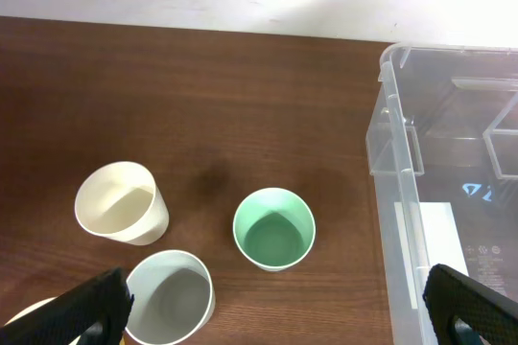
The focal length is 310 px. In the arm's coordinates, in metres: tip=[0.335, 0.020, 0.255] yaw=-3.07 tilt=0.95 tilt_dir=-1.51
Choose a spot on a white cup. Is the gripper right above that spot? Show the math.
White cup: pixel (170, 279)
Going straight down, the gripper lands at: (274, 323)
Gap right in the picture: about -0.113 m
Gap up in the picture: about 0.041 m
Picture right, in the arm's axes = (cos(yaw), sin(yaw)) = (cos(-3.07), sin(-3.07)) = (-0.997, -0.072)
Picture up, in the arm's axes = (-sin(yaw), cos(yaw)) = (0.072, -0.997)
Move = gap right * picture right + gap up * picture up = -0.113 * (-0.997, -0.072) + 0.041 * (0.072, -0.997) = (0.116, -0.033) m
Target = tip + move = (0.335, 0.020) + (0.116, -0.033) = (0.451, -0.013) m
Length of the move = sqrt(0.116^2 + (-0.033)^2) = 0.121 m
Lined up (within 0.02 m)? 0.121 >= 0.02, so no
